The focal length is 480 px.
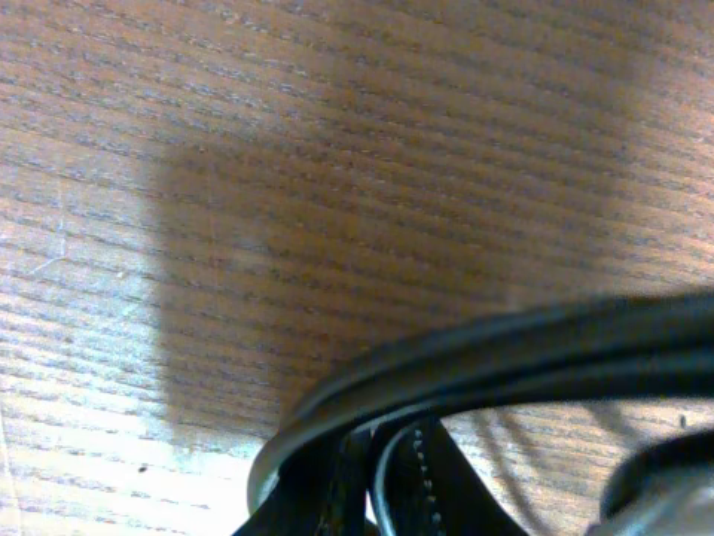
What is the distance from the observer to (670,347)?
0.305 ft

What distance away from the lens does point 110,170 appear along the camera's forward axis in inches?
3.25

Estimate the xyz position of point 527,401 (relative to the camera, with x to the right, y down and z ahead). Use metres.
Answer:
(0.035, 0.028, 0.098)

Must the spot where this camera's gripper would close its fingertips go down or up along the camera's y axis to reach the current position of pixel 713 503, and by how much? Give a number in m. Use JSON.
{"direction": "down", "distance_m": 0.020}

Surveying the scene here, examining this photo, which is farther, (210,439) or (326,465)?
(210,439)

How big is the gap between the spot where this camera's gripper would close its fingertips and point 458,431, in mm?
18

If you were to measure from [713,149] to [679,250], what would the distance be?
2.0 centimetres

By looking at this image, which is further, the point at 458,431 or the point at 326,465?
the point at 458,431

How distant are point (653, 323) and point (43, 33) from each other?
119mm

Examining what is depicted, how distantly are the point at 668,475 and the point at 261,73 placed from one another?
0.389ft

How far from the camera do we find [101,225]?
85 mm

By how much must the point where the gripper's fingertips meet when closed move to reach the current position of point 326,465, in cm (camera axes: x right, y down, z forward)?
(-0.8, -0.5, -2.3)

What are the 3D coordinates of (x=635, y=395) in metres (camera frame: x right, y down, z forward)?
(0.058, 0.026, 0.097)

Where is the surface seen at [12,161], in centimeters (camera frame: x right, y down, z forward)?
(-5.7, -1.8, 8.1)

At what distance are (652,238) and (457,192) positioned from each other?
40 mm

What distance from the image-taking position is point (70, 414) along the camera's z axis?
0.306 feet

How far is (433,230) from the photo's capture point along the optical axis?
0.289 ft

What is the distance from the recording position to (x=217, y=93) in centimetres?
8.0

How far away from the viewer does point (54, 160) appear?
0.082m

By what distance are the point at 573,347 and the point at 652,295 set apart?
20mm

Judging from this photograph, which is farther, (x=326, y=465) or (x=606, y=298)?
(x=606, y=298)

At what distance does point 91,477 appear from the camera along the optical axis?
0.318 feet

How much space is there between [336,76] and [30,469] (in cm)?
9.4

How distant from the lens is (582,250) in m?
0.091

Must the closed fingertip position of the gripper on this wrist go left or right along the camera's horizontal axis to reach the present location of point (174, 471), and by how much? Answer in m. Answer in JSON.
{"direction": "left", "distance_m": 0.040}
